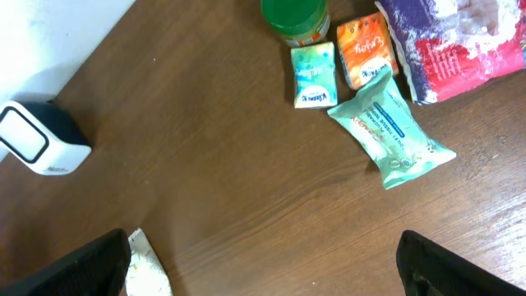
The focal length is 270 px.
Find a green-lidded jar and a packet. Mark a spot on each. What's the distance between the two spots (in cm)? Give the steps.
Green-lidded jar: pixel (298, 19), depth ≈ 26.9 cm
Packet: pixel (375, 117), depth ≈ 29.4 cm
Gap in the image plane ≈ 13.1 cm
Depth gap = 29.4 - 26.9 = 2.5 cm
Distance = √(gap in the image plane² + depth gap²) = √(13.1² + 2.5²) = 13.3 cm
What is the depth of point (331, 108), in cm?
34.7
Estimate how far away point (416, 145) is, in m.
0.286
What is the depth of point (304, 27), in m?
0.279
